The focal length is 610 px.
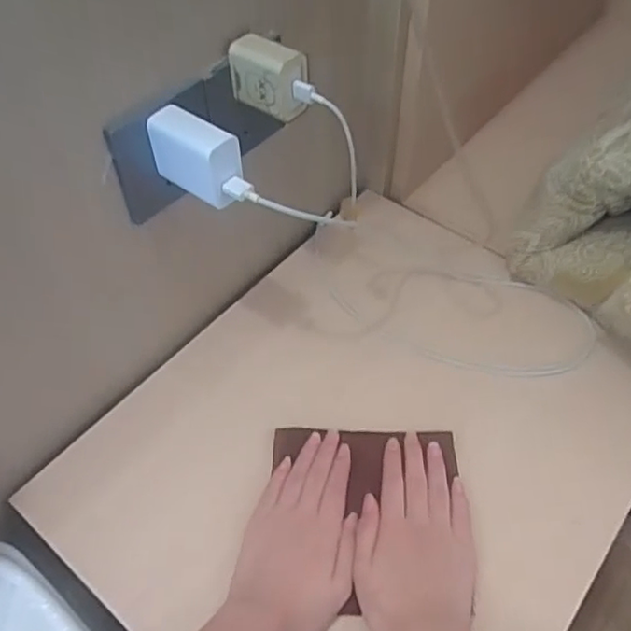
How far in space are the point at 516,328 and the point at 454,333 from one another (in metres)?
0.060

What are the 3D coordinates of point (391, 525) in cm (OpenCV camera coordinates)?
(5.8, 16.0, 46.3)

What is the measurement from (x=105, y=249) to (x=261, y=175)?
0.700ft

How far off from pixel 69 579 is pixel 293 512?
17.8 cm

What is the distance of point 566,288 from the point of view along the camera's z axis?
1.943 ft

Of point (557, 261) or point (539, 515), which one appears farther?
point (557, 261)

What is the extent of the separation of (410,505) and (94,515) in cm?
25.1

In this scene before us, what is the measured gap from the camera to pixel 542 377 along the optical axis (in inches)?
22.33

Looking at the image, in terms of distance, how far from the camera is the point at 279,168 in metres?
0.629

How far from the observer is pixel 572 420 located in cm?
54.5

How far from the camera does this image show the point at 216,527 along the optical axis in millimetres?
486

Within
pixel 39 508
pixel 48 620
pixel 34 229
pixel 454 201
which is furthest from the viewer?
pixel 454 201

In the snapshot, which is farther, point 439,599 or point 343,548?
point 343,548

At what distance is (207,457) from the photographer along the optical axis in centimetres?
51.8

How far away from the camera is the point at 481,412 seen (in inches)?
21.99

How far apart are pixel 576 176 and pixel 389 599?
382 mm

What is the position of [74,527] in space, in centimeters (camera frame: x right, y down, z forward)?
(-19.1, 16.8, 48.1)

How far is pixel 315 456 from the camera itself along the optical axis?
1.655ft

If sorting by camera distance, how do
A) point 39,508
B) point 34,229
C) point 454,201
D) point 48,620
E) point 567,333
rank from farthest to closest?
point 454,201 > point 567,333 > point 39,508 > point 48,620 > point 34,229

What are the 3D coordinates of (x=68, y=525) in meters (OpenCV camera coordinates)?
(-0.196, 0.167, 0.482)

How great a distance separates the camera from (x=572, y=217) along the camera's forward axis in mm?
567

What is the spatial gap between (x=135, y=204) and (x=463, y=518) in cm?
34.8

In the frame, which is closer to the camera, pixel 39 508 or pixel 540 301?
pixel 39 508
